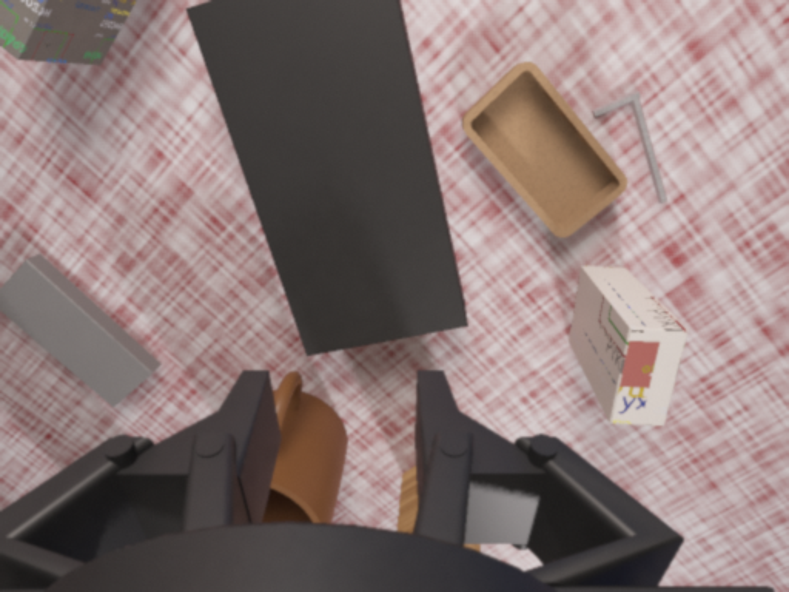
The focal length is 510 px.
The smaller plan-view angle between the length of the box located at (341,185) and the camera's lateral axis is 76°.
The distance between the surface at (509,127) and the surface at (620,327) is 13.0 centimetres.
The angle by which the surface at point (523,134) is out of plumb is 90°.
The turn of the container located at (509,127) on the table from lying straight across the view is 46°.
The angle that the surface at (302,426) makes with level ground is 89°.
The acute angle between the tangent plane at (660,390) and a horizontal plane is 0°.
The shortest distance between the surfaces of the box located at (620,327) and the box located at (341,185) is 7.2 centimetres.
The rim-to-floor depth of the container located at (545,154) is 1.5 centimetres.
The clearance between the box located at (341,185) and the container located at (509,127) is 1.9 centimetres.
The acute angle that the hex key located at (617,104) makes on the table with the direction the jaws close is 65°.
